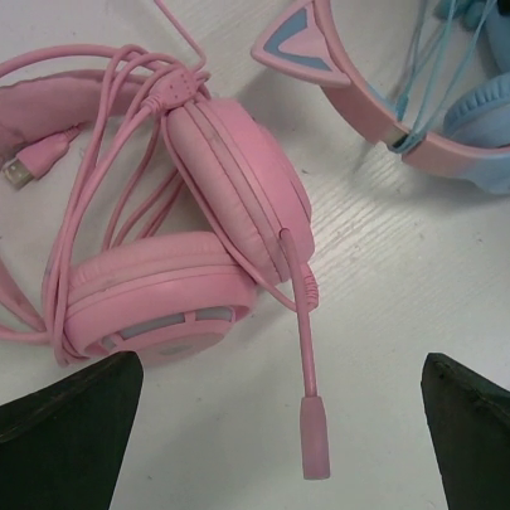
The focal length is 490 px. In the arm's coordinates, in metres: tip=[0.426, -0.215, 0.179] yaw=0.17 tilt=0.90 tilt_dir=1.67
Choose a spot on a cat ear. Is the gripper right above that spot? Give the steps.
Cat ear: pixel (292, 47)
Spot straight below the gripper: (264, 338)
Offset right in the image: about 0.011 m
Offset up in the image: about 0.146 m
Image right, in the arm's axes = (cos(yaw), sin(yaw)) = (cos(0.17), sin(0.17)) = (0.986, 0.169)
Image up, in the arm's axes = (-sin(yaw), cos(yaw)) = (-0.169, 0.986)
Move = offset right * image right + offset up * image up = 0.011 * (0.986, 0.169) + 0.146 * (-0.169, 0.986) = (-0.014, 0.146) m
Target = tip + move = (0.426, -0.215) + (-0.014, 0.146) = (0.412, -0.069) m
Length of the move = sqrt((-0.014)^2 + 0.146^2) = 0.147 m
Lined up (within 0.02 m)? 0.147 >= 0.02, so no
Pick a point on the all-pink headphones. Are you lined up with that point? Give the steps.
All-pink headphones: pixel (156, 296)
Spot straight below the gripper: (264, 338)
Offset right in the image: about -0.051 m
Offset up in the image: about 0.024 m
Image right, in the arm's axes = (cos(yaw), sin(yaw)) = (cos(0.17), sin(0.17)) = (0.986, 0.169)
Image up, in the arm's axes = (-sin(yaw), cos(yaw)) = (-0.169, 0.986)
Move = offset right * image right + offset up * image up = -0.051 * (0.986, 0.169) + 0.024 * (-0.169, 0.986) = (-0.054, 0.015) m
Target = tip + move = (0.426, -0.215) + (-0.054, 0.015) = (0.372, -0.200) m
Length of the move = sqrt((-0.054)^2 + 0.015^2) = 0.056 m
Lined up (within 0.02 m)? 0.056 >= 0.02, so no
